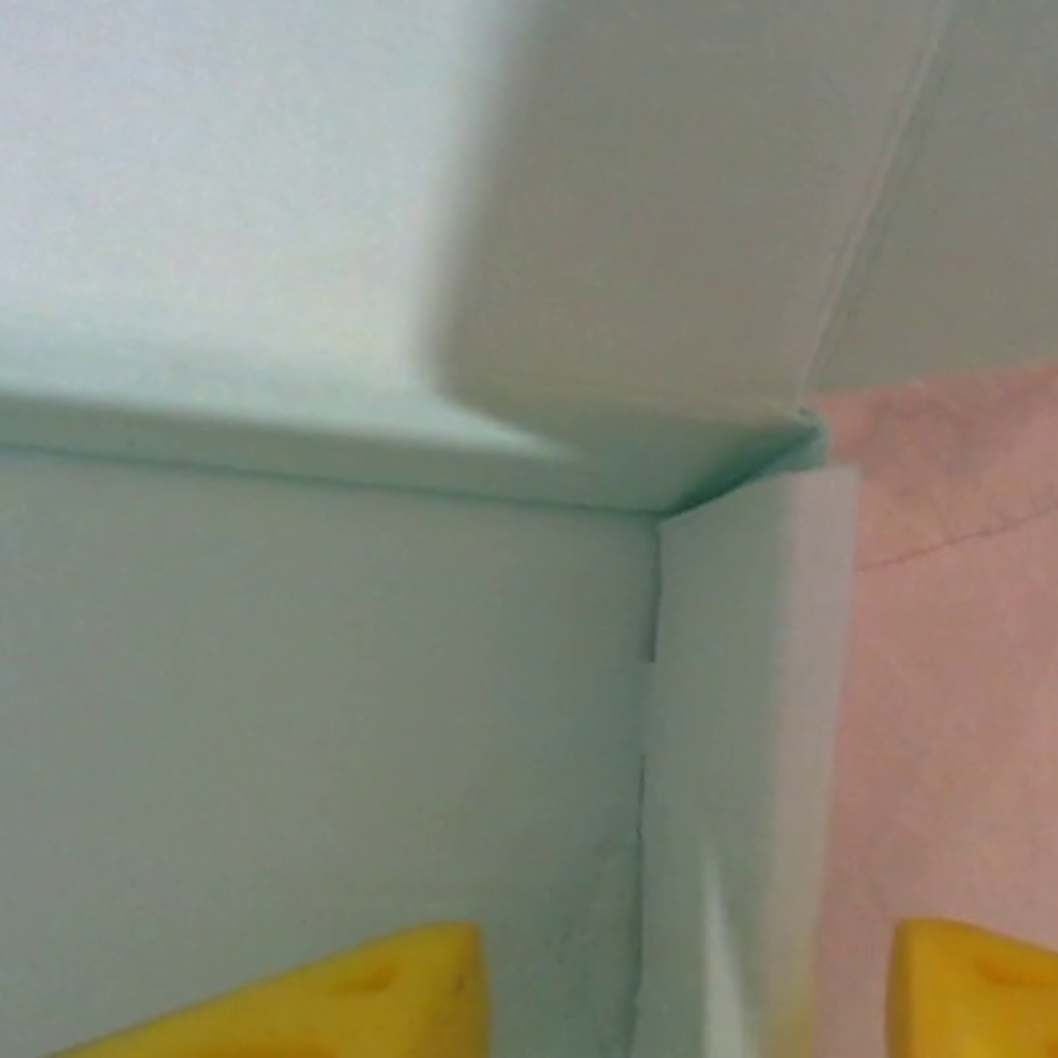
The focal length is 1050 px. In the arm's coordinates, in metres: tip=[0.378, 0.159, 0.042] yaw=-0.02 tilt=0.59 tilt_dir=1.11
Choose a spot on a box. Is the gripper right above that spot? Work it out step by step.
Box: pixel (340, 522)
Where the gripper would land: (673, 963)
Gap right in the image ≈ -0.031 m
Gap up in the image ≈ 0.042 m
Image right, in the arm's axes = (cos(yaw), sin(yaw)) = (cos(-0.02), sin(-0.02)) = (1.000, -0.020)
Image up, in the arm's axes = (-sin(yaw), cos(yaw)) = (0.020, 1.000)
Move = gap right × image right + gap up × image up = -0.031 × (1.000, -0.020) + 0.042 × (0.020, 1.000) = (-0.030, 0.043) m
Target = tip + move = (0.378, 0.159) + (-0.030, 0.043) = (0.348, 0.202) m
Distance to move = √((-0.030)² + 0.043²) = 0.052 m
Lined up (within 0.02 m)? 0.052 ≥ 0.02, so no
